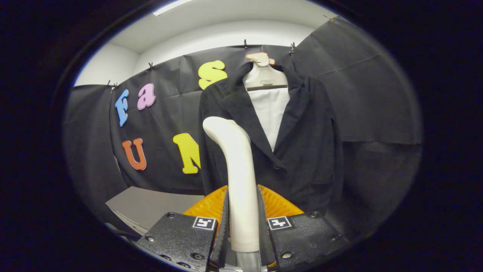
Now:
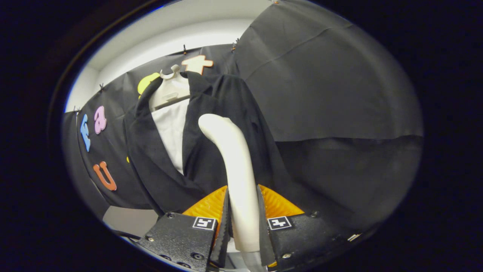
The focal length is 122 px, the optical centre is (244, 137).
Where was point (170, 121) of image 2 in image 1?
[268, 103]
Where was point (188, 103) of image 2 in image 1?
[287, 91]
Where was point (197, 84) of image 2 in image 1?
[294, 77]
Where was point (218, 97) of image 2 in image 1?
[310, 92]
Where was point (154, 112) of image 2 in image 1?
[249, 91]
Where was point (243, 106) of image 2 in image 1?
[327, 104]
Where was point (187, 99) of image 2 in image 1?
[284, 88]
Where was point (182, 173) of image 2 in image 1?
[273, 151]
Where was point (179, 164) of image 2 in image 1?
[271, 143]
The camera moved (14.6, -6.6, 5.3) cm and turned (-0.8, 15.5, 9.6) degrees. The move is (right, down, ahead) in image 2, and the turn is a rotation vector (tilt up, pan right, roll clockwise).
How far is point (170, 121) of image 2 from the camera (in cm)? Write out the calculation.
In image 1: (268, 103)
Lens distortion: too large to triangulate
Depth by eye ≈ 26.0 cm
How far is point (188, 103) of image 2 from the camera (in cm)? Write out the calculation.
In image 1: (287, 91)
Lens distortion: too large to triangulate
Depth by eye ≈ 26.4 cm
